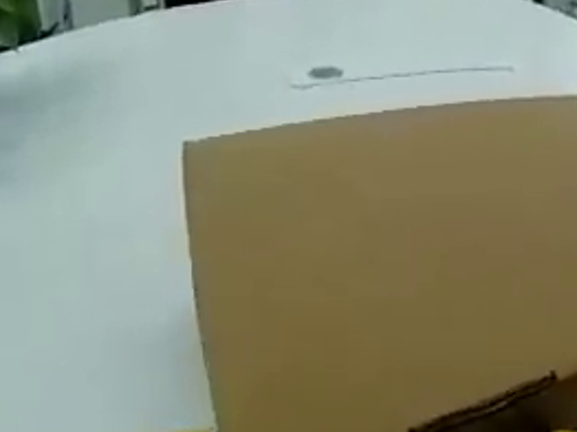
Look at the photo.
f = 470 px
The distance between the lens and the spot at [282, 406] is 3.8 inches.
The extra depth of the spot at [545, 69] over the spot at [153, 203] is 7.9 inches.
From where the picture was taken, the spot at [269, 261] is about 5.3 inches away.
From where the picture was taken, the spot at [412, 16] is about 29.9 inches away.
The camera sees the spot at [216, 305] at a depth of 4.9 inches.
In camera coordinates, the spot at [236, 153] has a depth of 7.4 inches.
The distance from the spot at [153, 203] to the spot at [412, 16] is 24.9 inches.
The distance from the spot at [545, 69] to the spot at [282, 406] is 23.8 inches.
